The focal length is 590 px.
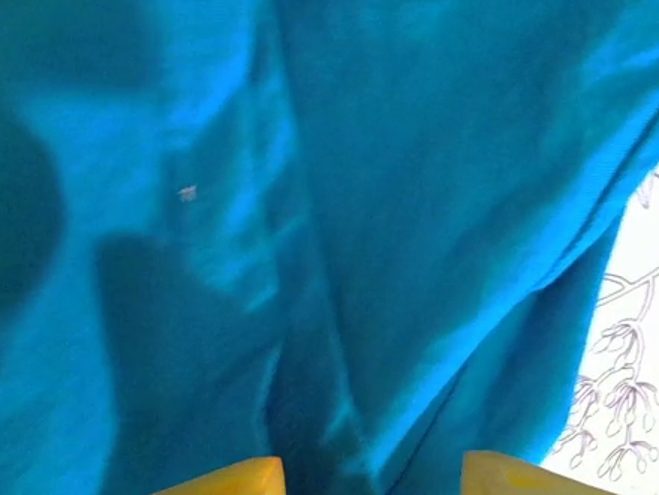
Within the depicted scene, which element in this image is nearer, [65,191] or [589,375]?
[65,191]

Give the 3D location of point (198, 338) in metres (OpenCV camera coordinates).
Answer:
(-0.027, 0.019, 0.122)

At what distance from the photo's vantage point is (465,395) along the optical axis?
4.94 inches

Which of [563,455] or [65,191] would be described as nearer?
[65,191]

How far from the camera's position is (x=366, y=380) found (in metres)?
0.119

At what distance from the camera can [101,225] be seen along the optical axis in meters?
0.116

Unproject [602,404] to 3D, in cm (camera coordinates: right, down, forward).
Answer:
(6.6, 3.8, 13.6)

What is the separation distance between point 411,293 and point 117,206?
0.061 m

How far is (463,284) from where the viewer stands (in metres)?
0.118

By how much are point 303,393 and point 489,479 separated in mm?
50

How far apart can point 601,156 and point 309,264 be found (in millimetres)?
63

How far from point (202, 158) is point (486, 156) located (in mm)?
58

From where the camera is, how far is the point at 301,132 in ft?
0.416

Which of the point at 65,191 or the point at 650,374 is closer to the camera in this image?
the point at 65,191

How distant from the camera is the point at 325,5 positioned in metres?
0.126

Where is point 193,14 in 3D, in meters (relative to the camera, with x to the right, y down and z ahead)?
(-0.026, -0.045, 0.116)

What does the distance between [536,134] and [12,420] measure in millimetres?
113

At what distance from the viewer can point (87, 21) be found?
11.4cm

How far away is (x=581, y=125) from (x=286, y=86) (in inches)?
2.40

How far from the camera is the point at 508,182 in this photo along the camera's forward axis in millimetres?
117

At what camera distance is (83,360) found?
0.115 m
